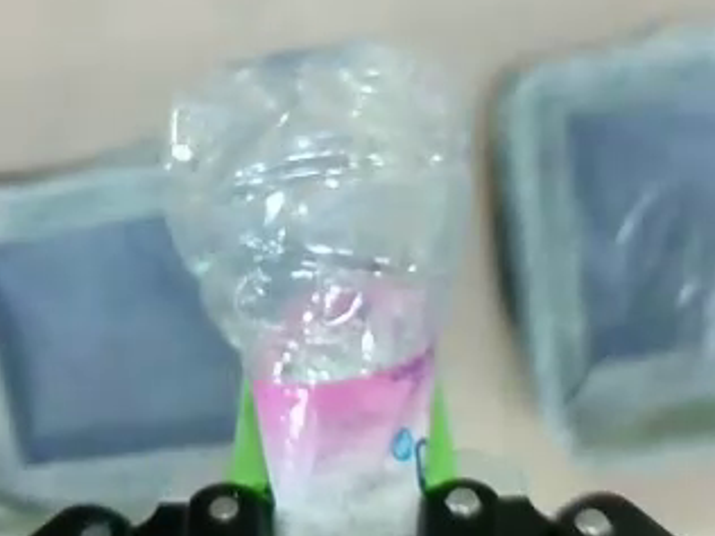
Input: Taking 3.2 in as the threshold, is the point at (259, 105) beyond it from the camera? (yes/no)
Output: yes
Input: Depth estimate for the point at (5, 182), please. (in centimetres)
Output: 48.3 cm
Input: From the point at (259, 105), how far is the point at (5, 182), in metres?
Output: 0.414 m
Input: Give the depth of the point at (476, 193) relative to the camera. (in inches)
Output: 18.9 in
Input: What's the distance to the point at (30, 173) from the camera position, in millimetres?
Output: 482 mm
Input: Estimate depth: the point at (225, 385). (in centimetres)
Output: 50.8 cm
